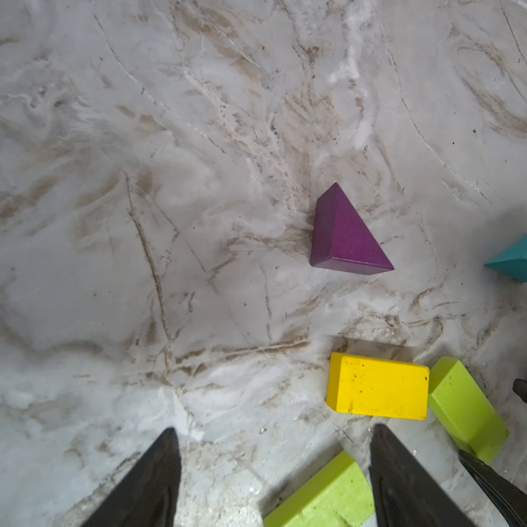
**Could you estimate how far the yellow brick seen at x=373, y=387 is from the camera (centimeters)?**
About 17.3 cm.

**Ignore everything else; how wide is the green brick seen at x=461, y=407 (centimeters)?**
About 3.4 cm.

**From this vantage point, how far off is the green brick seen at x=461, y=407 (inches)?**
About 7.3 in.

